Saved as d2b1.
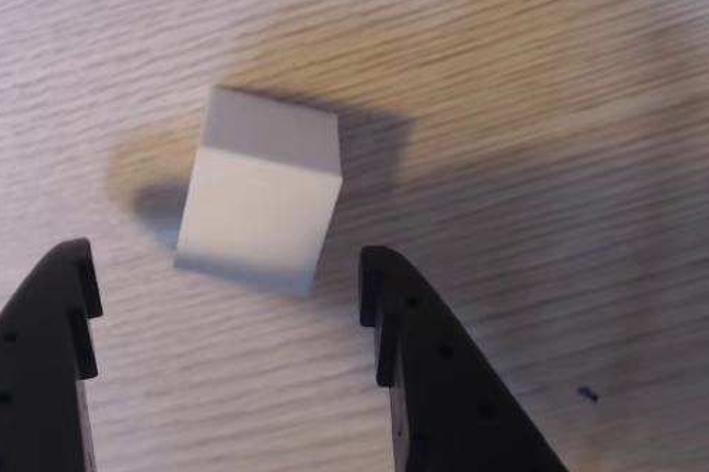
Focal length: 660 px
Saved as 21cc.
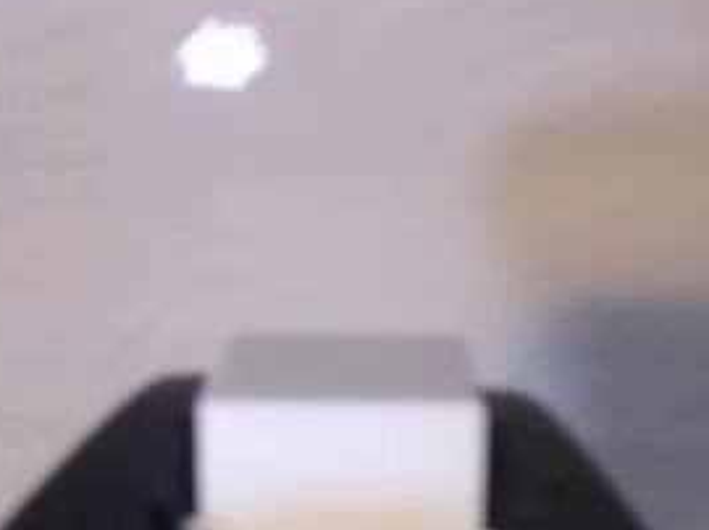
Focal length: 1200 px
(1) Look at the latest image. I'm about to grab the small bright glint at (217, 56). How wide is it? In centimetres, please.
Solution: 1.5 centimeters, roughly.
